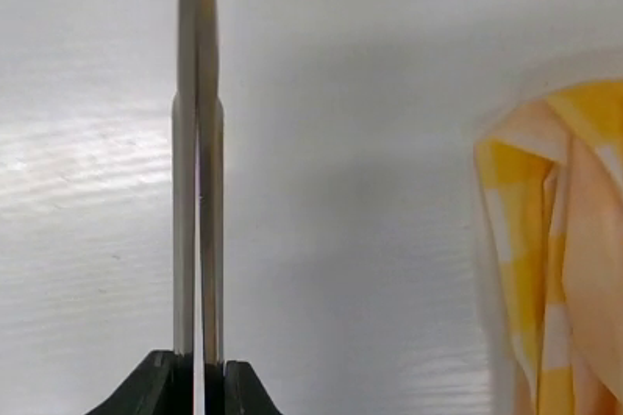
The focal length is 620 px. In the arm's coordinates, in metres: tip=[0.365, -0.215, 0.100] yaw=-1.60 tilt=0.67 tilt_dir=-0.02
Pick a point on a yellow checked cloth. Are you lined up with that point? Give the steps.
Yellow checked cloth: at (603, 173)
Where the gripper would land if lowered straight down: (210, 298)
Gap right in the image ≈ 0.121 m
Gap up in the image ≈ 0.047 m
Image right, in the arm's axes = (cos(yaw), sin(yaw)) = (cos(-1.60), sin(-1.60)) = (-0.029, -1.000)
Image up, in the arm's axes = (-sin(yaw), cos(yaw)) = (1.000, -0.029)
Move = gap right × image right + gap up × image up = 0.121 × (-0.029, -1.000) + 0.047 × (1.000, -0.029) = (0.043, -0.122) m
Goal = tip + move = (0.365, -0.215) + (0.043, -0.122) = (0.408, -0.337) m
Distance to move = √(0.043² + (-0.122)²) = 0.129 m
Lined up (within 0.02 m)? 0.129 ≥ 0.02, so no
